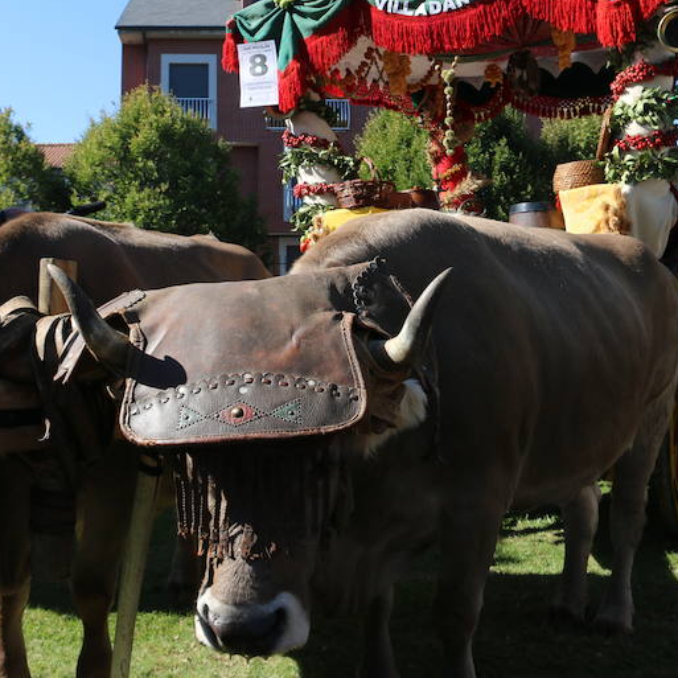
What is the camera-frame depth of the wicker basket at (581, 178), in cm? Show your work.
Opposite edges: (552, 180), (603, 168)
Physical size parallel to the image plane: about 34.4 cm
Size in the image = sqrt((603 - 552)^2 + (180 - 168)^2) = 52 px
Focal length: about 930 px
Depth = focal length * physical size / size in the image = 930 * 34.4 / 52 = 615.2 cm
